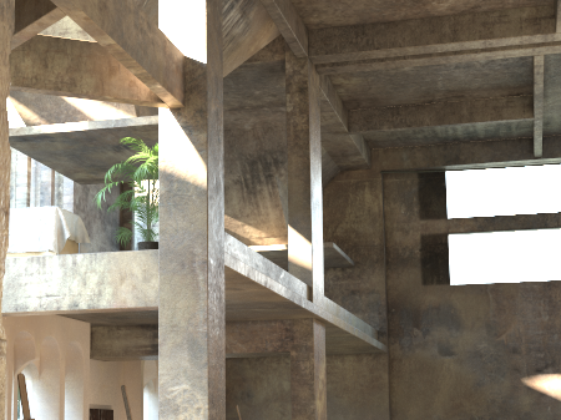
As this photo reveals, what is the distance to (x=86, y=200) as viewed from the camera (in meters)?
21.5

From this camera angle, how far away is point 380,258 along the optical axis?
2913cm

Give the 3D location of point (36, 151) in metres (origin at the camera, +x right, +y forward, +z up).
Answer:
(-3.80, 17.01, 0.91)

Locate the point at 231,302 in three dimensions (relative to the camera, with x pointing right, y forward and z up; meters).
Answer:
(-0.79, 17.36, -1.47)

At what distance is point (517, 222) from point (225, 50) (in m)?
12.2

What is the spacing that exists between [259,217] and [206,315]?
14353 mm

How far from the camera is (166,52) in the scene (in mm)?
12742

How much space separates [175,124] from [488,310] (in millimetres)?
17063

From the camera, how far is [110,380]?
22.0 m

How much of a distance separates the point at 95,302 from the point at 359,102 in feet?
43.7

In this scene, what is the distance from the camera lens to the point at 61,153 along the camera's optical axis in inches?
677

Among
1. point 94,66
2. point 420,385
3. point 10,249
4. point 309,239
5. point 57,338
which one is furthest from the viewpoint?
point 420,385

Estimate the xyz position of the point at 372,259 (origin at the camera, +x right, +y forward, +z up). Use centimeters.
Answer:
(243, 2918, -134)

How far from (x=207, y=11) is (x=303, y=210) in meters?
7.35

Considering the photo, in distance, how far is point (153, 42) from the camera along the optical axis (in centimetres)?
1232

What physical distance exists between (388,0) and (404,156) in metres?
10.2

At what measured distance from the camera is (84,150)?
17.0 meters

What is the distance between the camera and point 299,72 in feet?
68.5

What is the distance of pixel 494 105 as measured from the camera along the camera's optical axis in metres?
25.5

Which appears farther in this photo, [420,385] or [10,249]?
[420,385]

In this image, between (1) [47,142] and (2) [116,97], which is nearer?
(2) [116,97]

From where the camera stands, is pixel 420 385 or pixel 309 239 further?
pixel 420 385

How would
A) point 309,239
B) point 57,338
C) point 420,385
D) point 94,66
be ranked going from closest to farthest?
1. point 94,66
2. point 57,338
3. point 309,239
4. point 420,385
